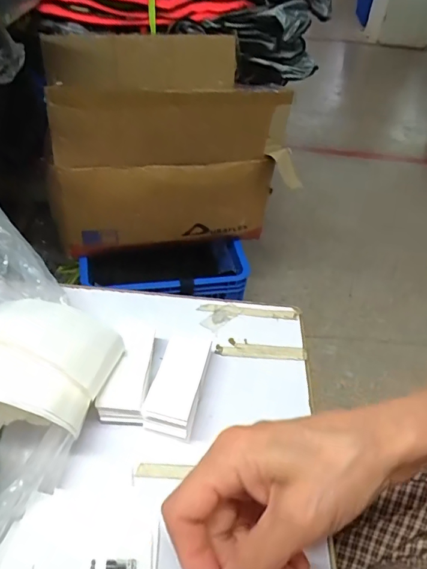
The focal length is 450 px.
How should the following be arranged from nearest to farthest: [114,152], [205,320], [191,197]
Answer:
[205,320] → [114,152] → [191,197]

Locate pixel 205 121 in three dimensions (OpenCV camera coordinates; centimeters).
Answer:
(-1.6, -33.2, 91.4)

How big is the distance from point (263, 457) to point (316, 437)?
0.027 metres

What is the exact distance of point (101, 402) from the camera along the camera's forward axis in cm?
30.5

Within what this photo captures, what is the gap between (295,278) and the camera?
160.9 cm

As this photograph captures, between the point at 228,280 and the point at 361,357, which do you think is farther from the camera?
the point at 361,357

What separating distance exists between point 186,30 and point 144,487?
4.125 feet

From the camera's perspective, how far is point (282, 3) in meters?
1.214

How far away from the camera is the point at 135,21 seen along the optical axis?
1258mm

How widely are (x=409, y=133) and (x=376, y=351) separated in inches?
67.85

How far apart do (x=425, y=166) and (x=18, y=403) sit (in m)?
2.414

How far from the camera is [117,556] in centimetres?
25.4

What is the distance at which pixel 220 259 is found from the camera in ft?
4.153

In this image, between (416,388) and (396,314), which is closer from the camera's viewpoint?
(416,388)

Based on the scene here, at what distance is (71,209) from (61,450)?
2.572 feet

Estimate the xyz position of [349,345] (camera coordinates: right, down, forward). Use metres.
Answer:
(0.420, 0.189, 1.387)

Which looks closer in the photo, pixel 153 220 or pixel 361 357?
pixel 153 220

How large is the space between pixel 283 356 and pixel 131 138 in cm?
69.2

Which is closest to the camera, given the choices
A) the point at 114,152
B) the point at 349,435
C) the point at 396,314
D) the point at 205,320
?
the point at 349,435

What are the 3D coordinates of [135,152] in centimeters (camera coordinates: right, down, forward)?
(-16.4, -27.8, 94.8)

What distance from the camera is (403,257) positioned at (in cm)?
158.7

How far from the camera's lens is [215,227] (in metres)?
1.122

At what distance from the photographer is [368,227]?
1816mm
